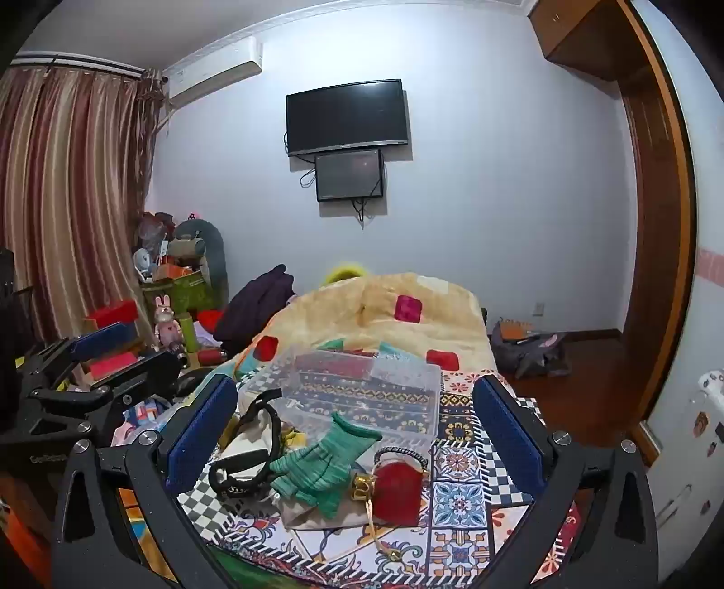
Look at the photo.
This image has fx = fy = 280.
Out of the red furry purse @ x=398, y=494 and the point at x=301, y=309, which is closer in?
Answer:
That would be the red furry purse @ x=398, y=494.
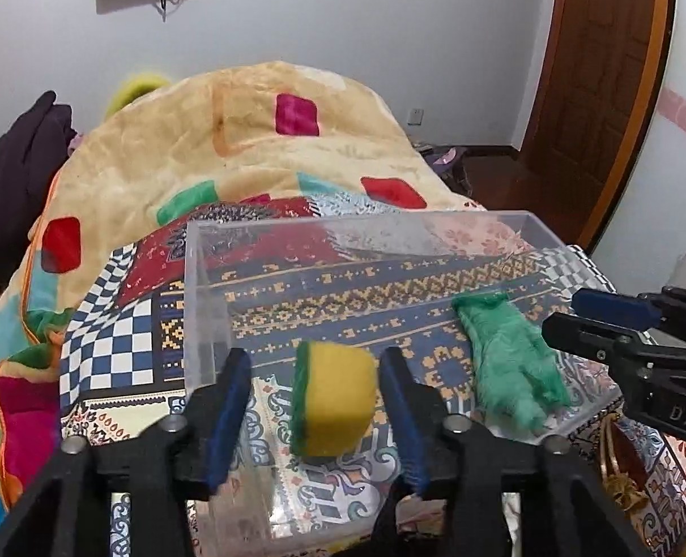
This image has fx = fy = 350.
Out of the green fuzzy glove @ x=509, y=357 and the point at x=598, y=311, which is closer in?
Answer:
That would be the point at x=598, y=311.
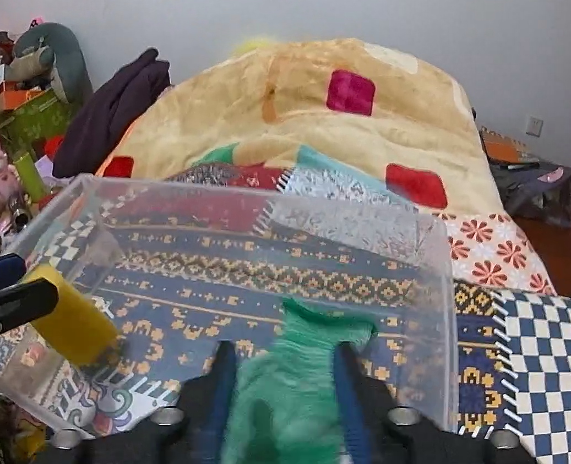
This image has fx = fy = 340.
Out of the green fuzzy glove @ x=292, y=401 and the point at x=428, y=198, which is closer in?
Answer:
That would be the green fuzzy glove @ x=292, y=401.
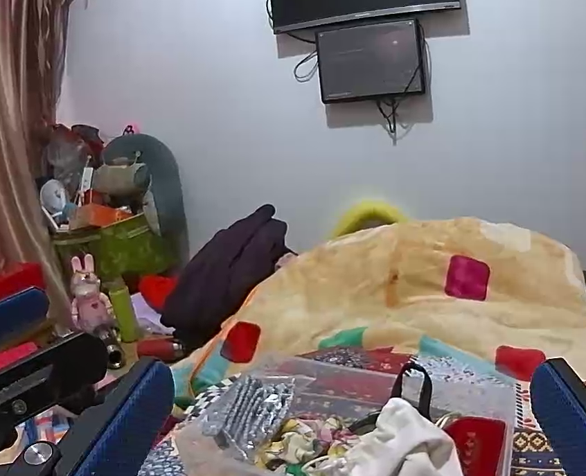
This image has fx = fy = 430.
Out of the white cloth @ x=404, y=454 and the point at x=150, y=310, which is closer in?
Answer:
That would be the white cloth @ x=404, y=454.
